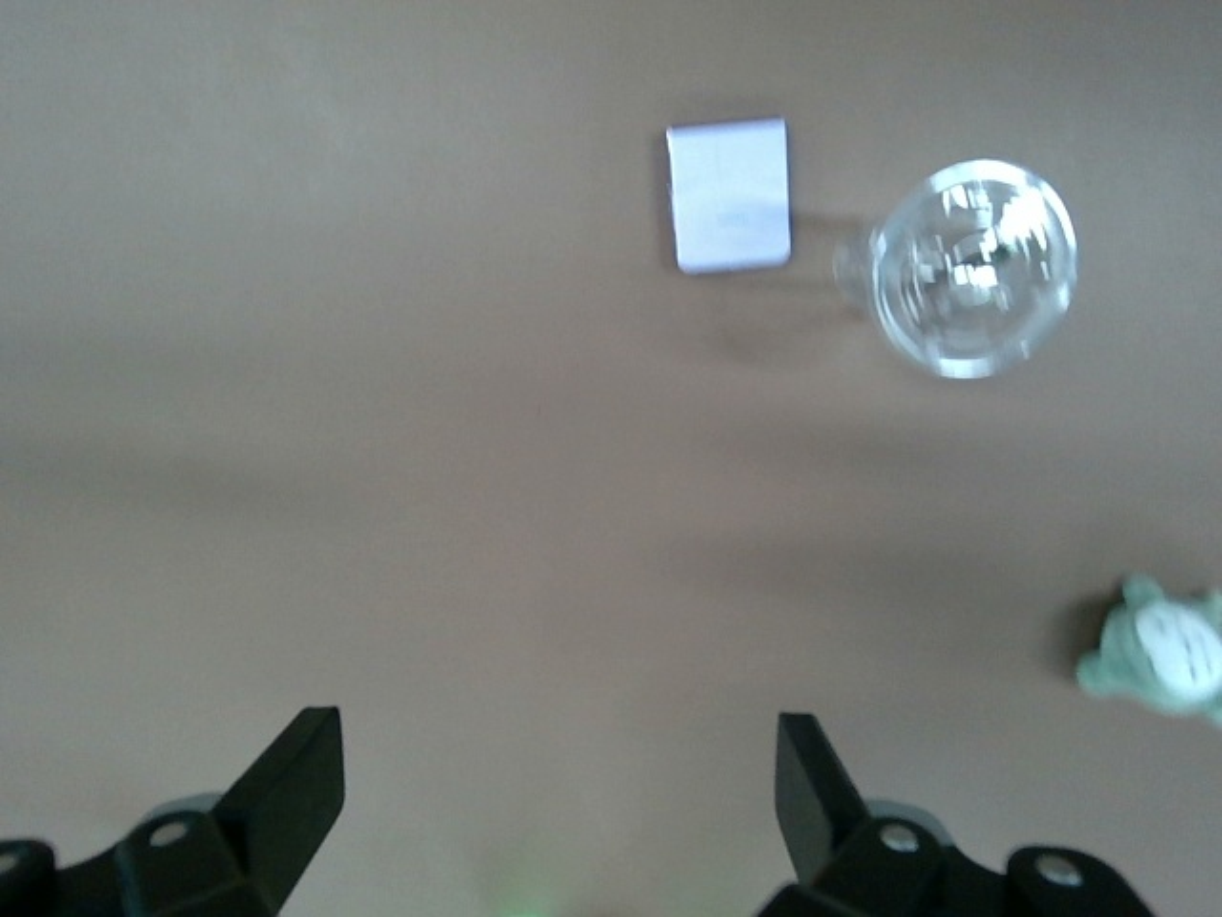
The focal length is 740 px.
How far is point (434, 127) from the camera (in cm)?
47.0
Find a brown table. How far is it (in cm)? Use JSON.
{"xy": [382, 480], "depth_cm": 53.6}
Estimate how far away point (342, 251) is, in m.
0.491
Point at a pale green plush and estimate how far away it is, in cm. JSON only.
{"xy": [1159, 654], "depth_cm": 50.6}
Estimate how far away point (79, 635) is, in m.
0.572
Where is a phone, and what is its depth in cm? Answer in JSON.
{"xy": [728, 195], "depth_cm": 47.0}
